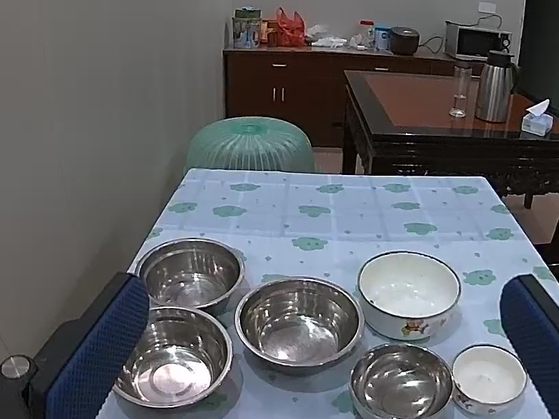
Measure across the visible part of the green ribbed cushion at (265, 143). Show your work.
Physical size ~ 50.3 cm
Endpoints: (191, 141), (310, 145)
Size in the image = sqrt((310 - 191)**2 + (145 - 141)**2) = 119 px
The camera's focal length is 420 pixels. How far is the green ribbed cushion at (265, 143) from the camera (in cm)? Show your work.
Distance from the camera = focal length * physical size / size in the image = 420 * 50.3 / 119 = 177.5 cm
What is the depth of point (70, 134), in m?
0.905
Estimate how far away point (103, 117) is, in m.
1.089
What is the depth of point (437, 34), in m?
3.402
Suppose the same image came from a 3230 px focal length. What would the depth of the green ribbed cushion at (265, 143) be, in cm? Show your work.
Distance from the camera = focal length * physical size / size in the image = 3230 * 50.3 / 119 = 1365.3 cm
